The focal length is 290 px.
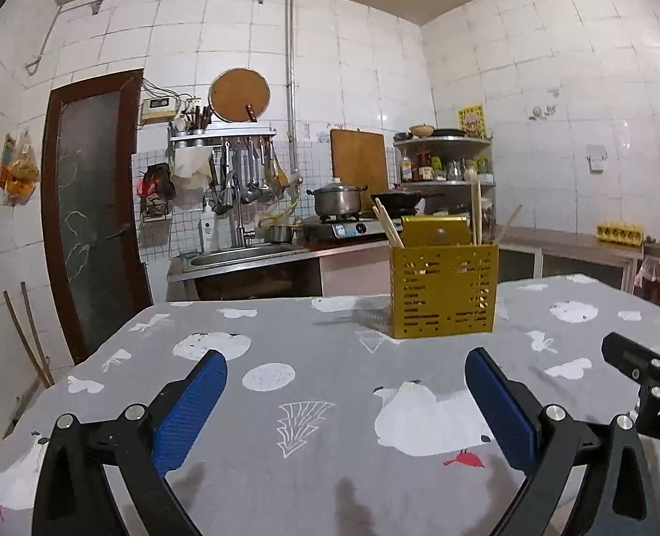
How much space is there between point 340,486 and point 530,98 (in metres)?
2.26

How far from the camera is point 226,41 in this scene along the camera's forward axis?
4.289 ft

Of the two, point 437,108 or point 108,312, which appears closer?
point 108,312

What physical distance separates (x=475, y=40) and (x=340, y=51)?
112.0 cm

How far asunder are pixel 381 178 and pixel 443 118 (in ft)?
2.94

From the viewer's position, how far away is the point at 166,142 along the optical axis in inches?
50.65

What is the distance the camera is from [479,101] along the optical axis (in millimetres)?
1758

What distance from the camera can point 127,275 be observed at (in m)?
1.31

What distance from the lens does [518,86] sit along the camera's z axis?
56.27 inches

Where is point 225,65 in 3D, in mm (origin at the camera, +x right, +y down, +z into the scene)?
(-642, -1208, 1347)

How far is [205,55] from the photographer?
1.27 m

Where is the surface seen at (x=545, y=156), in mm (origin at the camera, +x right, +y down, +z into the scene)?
(1416, -752, 1427)

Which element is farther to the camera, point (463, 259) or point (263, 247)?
point (263, 247)

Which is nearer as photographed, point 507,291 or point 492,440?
point 492,440

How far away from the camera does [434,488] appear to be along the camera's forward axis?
0.484 feet

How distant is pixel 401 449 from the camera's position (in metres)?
0.19

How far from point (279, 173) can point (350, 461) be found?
1.57 meters
